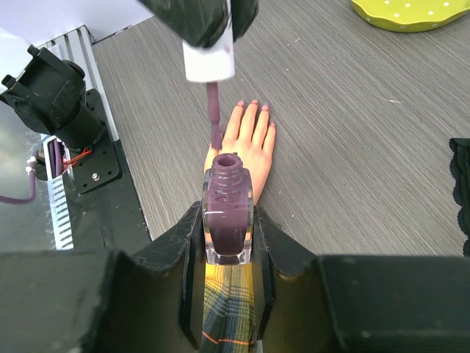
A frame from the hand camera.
Quick check: width of the purple nail polish bottle seen at (228, 191)? I need it in mm.

19 millimeters

Camera distance of the purple nail polish bottle seen at (228, 191)? I need it in mm.

112 millimeters

